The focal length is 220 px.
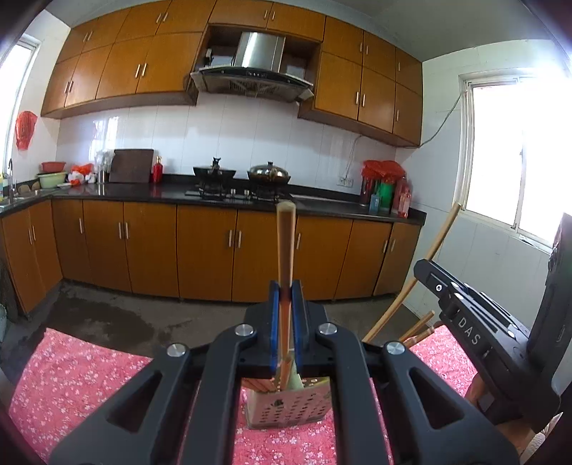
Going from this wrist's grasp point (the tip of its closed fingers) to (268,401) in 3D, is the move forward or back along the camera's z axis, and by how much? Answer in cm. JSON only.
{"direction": "forward", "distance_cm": 7.3}

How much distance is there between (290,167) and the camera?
1.854 metres

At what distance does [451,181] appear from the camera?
1365 millimetres

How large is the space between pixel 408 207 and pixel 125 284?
7.617ft

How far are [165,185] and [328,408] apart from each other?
1.734m

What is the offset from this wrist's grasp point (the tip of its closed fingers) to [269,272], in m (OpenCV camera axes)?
(-0.107, 0.230, 1.346)

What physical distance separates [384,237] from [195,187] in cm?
150.3

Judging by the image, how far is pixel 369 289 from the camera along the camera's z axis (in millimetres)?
1753

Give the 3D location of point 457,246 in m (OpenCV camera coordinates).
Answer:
(1.342, 0.104, 1.320)

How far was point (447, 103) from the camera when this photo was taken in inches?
49.64

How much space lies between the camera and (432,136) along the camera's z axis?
151.2 cm

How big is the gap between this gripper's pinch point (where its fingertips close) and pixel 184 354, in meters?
0.075

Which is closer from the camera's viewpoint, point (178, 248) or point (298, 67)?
point (178, 248)

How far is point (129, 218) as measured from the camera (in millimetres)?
1132

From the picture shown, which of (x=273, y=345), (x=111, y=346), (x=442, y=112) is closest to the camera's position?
(x=273, y=345)

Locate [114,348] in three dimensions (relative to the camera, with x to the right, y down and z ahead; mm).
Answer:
(-971, 656, 836)

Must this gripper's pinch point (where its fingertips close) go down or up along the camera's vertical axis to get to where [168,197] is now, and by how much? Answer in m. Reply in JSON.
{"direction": "up", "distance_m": 0.253}

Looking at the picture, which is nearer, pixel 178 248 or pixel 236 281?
pixel 178 248

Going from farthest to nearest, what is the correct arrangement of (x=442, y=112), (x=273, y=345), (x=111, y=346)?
1. (x=442, y=112)
2. (x=111, y=346)
3. (x=273, y=345)

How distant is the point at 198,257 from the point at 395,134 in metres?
1.832

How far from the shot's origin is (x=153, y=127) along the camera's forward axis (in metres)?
1.476

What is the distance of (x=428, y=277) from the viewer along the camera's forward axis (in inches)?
6.38

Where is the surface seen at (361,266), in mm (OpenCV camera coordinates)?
(607, 260, 1645)

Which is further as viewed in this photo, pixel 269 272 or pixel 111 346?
pixel 269 272

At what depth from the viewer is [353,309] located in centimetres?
165.9

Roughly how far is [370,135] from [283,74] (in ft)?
3.464

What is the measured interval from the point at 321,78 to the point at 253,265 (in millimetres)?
1454
